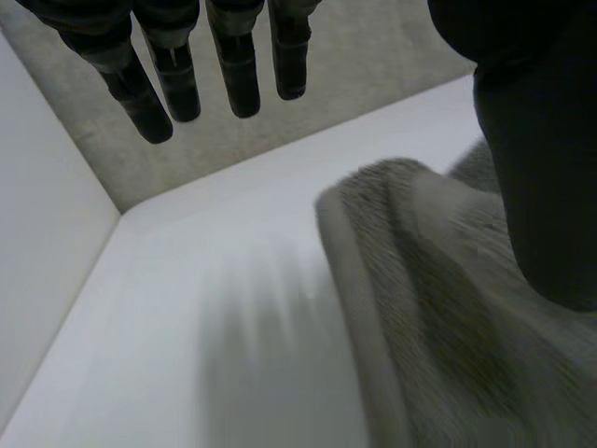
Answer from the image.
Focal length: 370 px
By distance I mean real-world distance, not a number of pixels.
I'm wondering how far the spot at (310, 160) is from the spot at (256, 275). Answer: 10.5 in
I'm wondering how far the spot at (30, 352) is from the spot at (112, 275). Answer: 4.8 in
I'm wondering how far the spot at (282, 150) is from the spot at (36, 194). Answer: 14.3 in
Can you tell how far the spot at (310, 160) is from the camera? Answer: 21.8 in
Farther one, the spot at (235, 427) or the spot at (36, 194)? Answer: the spot at (36, 194)
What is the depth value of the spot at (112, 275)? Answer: 17.5 in
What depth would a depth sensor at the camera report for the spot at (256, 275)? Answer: 13.3 in
